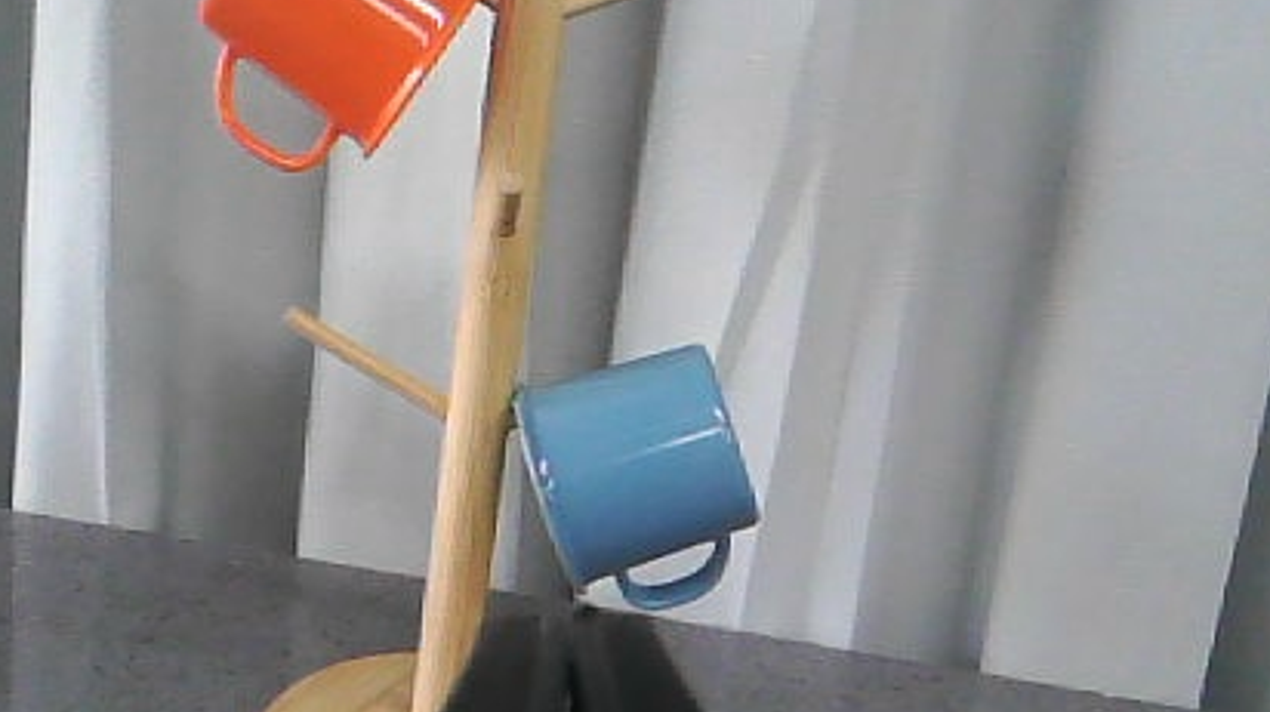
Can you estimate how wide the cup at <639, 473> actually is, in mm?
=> 68
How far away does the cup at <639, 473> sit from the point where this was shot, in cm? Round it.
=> 49
